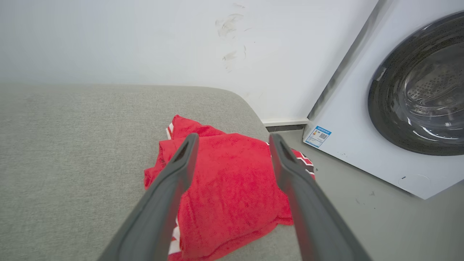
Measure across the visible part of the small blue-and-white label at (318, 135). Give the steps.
Real size ≈ 9.9 cm
Edge pixels: (312, 144), (324, 128)
Apparent size = sqrt((324 - 312)^2 + (144 - 128)^2) = 20 px
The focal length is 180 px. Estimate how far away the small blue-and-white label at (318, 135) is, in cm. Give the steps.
Distance from the camera = focal length * real size / apparent size = 180 * 9.9 / 20 = 89.1 cm
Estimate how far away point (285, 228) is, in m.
0.22
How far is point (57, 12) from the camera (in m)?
0.38
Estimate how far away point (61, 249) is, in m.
0.14
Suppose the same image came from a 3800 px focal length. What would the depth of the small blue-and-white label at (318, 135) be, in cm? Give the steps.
Distance from the camera = focal length * real size / apparent size = 3800 * 9.9 / 20 = 1881.0 cm
